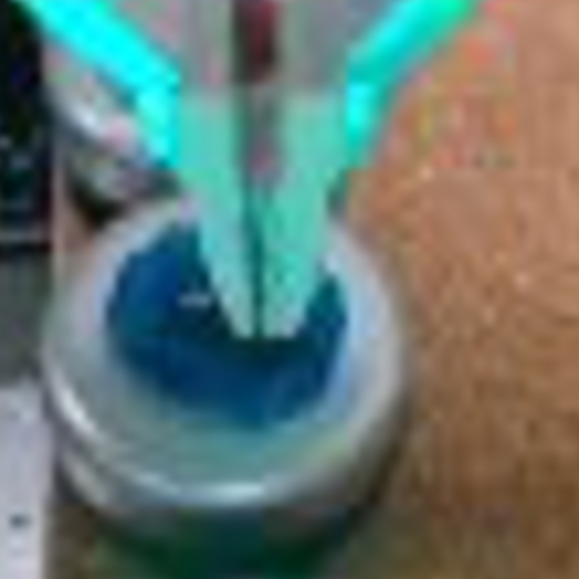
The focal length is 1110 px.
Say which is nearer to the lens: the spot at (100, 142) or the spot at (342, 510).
From the camera's viewpoint, the closer of the spot at (100, 142) and the spot at (342, 510) is the spot at (342, 510).

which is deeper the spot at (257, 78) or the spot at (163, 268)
Between the spot at (257, 78) and the spot at (163, 268), the object deeper in the scene is the spot at (257, 78).

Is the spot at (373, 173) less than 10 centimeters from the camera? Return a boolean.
False

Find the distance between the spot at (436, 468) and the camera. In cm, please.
Relative to the camera, the spot at (436, 468) sits at a depth of 22.4 centimeters.

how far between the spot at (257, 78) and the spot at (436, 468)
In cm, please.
The vector from the spot at (257, 78) to the spot at (436, 468) has a length of 8.9 centimeters.

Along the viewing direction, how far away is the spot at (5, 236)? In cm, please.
From where the picture was taken, the spot at (5, 236) is about 152.5 centimeters away.

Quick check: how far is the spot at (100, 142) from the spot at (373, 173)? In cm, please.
The real-world distance between the spot at (100, 142) and the spot at (373, 173) is approximately 7.1 centimeters.

